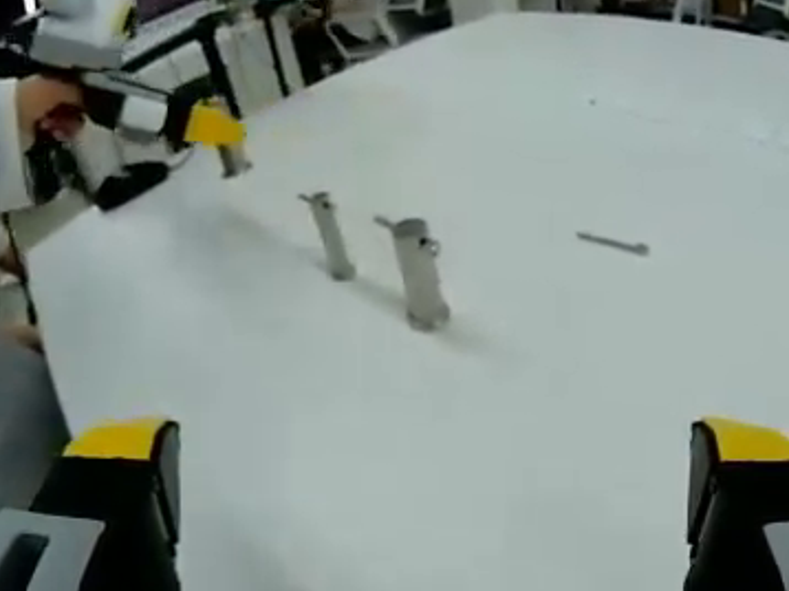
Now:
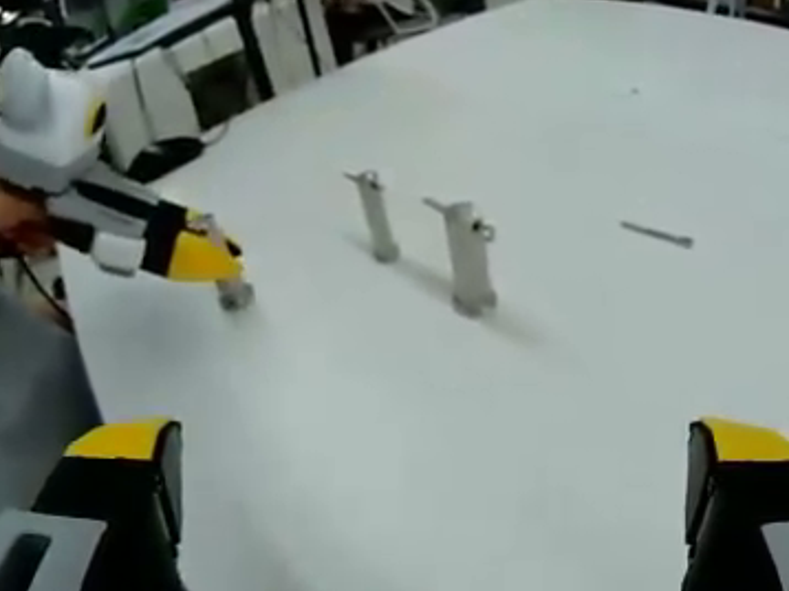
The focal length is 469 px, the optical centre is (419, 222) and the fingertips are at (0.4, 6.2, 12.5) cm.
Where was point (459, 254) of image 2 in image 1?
[409, 270]
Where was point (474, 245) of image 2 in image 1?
[423, 261]
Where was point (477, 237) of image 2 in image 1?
[424, 252]
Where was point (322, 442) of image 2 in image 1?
[281, 456]
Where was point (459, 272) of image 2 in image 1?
[410, 288]
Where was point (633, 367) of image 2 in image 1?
[593, 375]
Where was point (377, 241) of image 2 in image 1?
[333, 260]
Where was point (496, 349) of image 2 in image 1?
[455, 363]
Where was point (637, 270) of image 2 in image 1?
[598, 279]
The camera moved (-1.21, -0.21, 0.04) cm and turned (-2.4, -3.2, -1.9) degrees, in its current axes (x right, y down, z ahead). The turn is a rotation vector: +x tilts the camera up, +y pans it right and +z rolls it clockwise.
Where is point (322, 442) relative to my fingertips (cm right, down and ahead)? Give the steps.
Same point in image 1: (281, 456)
Lens distortion: too large to triangulate
Depth by eye ~ 21.0 cm
Right of the camera ~ -4.8 cm
Down from the camera ~ 10.9 cm
From the fingertips = (right, down, depth) - fingertips = (-4.8, 10.9, 21.0) - (0.4, 6.2, 12.5) = (-5.2, 4.7, 8.5) cm
Between the fingers? no
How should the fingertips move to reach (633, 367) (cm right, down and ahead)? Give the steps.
Same point in image 1: (593, 375)
Lens distortion: too large to triangulate
Depth by eye ~ 21.3 cm
Right of the camera ~ 10.9 cm
Down from the camera ~ 7.4 cm
From the fingertips = (right, down, depth) - fingertips = (10.9, 7.4, 21.3) - (0.4, 6.2, 12.5) = (10.5, 1.2, 8.8) cm
Between the fingers? no
